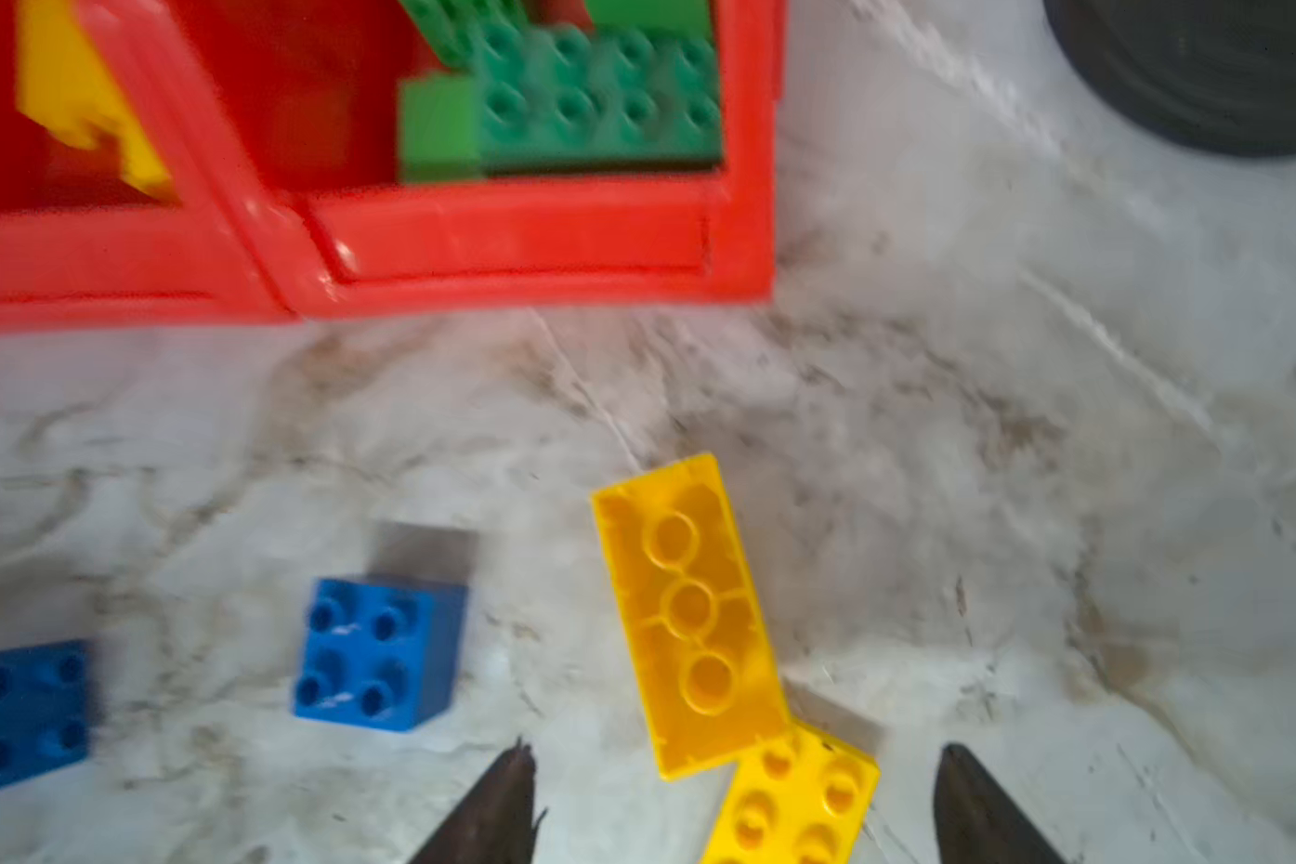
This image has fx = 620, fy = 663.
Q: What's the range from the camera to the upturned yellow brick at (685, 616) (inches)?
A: 5.8 inches
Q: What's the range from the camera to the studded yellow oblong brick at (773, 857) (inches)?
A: 5.8 inches
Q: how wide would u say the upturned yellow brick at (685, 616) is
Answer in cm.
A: 3.2 centimeters
